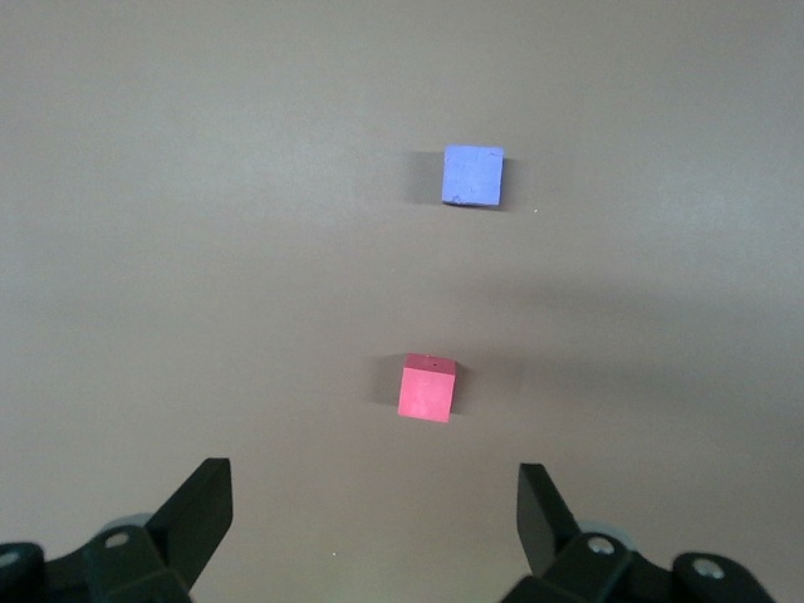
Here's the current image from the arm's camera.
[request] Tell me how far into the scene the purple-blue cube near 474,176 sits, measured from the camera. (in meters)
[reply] Close to 0.518m.
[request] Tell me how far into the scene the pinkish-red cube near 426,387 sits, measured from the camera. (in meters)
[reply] Close to 0.562m.
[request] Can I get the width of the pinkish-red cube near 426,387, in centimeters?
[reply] My estimate is 6.2cm.
